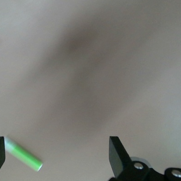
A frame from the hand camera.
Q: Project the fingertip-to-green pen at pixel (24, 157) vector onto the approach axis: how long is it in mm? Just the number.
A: 264
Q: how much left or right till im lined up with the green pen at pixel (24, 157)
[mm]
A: left: 102
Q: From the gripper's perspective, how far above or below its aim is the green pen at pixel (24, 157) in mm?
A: down: 174
